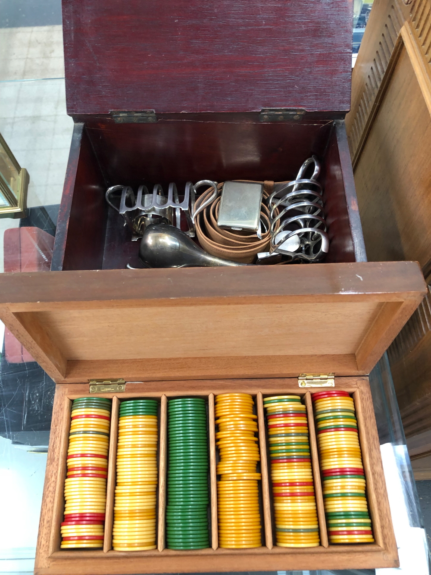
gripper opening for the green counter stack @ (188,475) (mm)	34
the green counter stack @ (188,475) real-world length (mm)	133
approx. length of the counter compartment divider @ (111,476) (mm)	135
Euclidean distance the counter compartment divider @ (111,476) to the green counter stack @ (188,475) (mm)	66
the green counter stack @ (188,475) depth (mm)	558
